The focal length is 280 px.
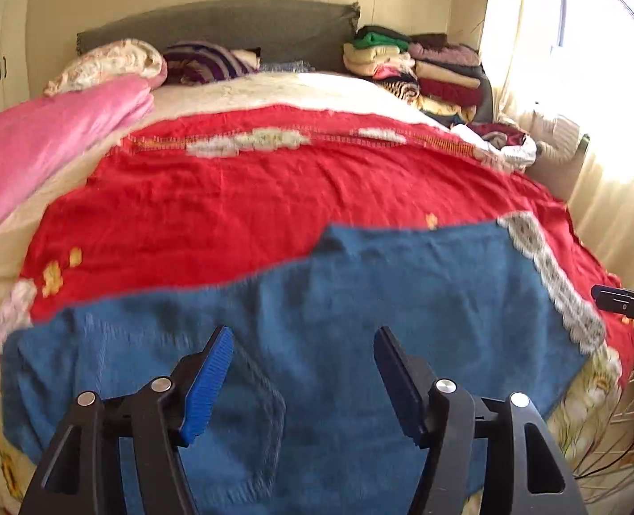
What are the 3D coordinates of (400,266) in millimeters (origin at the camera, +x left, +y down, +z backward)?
(-65, 7, -206)

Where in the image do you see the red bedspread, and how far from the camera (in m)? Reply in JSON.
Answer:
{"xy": [239, 201], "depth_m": 0.278}

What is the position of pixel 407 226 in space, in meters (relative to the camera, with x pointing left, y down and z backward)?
(-0.099, -0.034, -0.288)

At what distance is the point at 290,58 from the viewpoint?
156.0cm

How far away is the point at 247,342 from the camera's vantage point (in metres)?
0.156

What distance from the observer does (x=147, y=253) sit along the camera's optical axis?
0.704 ft

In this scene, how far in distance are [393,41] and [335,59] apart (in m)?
0.480

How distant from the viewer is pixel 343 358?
16.0 centimetres

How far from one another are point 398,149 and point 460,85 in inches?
60.21

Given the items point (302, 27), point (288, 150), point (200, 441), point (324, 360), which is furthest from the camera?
point (302, 27)

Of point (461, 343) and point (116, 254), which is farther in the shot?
point (116, 254)

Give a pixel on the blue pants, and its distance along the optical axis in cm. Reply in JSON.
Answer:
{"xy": [328, 326], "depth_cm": 17.5}

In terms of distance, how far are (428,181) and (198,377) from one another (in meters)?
0.410

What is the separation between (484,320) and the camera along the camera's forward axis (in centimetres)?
19.1

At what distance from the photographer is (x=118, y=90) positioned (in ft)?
1.692

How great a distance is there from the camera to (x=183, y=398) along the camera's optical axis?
0.214 ft

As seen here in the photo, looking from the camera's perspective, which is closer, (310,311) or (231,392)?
(231,392)

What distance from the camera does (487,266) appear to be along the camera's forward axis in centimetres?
22.9

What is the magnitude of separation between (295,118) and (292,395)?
1.826 ft
